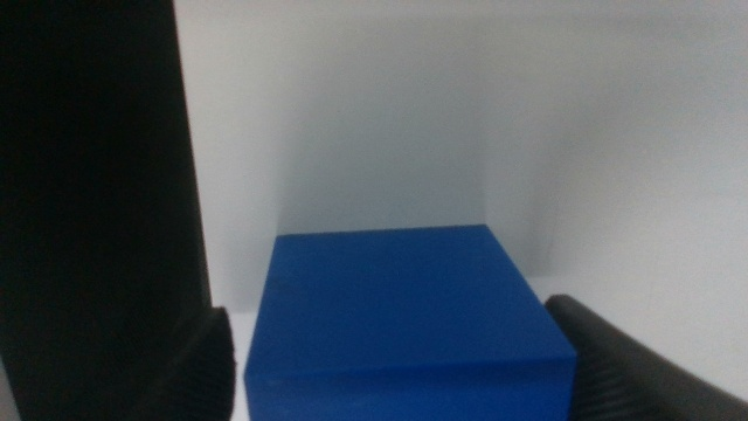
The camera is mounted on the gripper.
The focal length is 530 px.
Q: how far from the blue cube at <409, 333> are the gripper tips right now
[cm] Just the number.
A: 2.4
